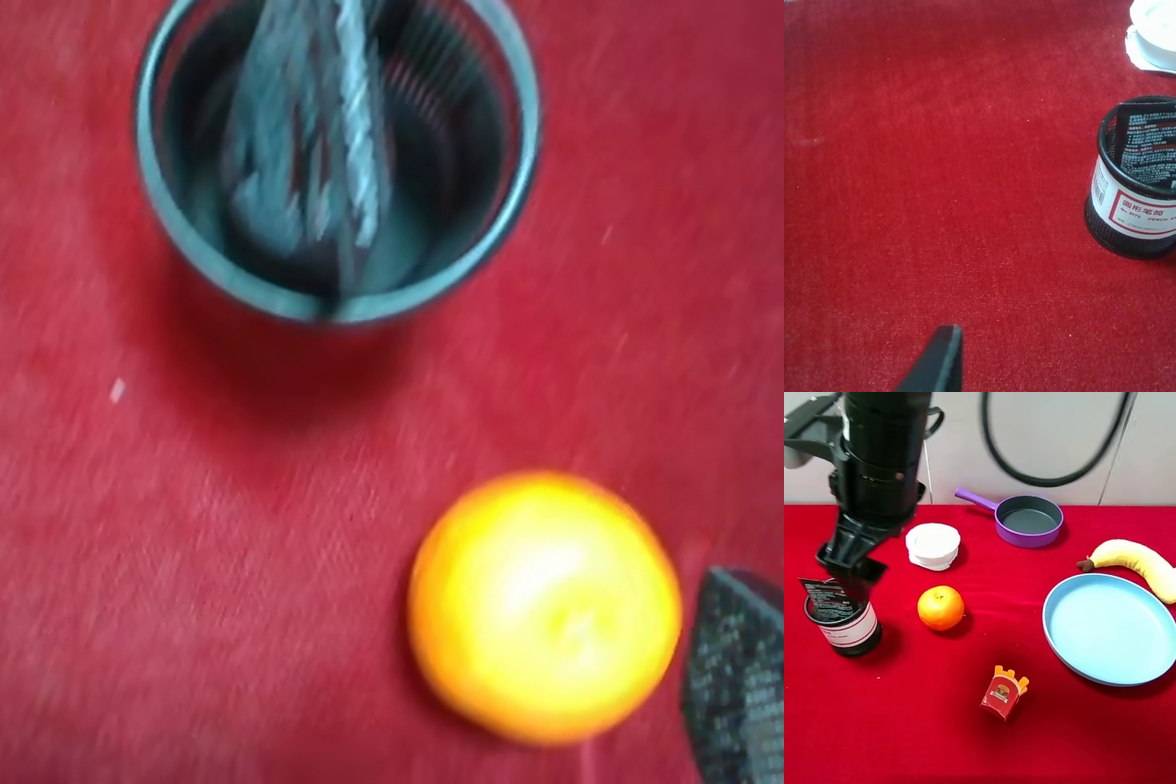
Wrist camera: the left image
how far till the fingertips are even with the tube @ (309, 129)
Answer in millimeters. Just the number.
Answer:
107
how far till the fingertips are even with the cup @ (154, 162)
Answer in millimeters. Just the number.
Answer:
117
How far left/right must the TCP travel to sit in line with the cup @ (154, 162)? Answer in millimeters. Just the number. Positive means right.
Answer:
-26
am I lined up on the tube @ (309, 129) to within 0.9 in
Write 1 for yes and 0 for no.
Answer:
0
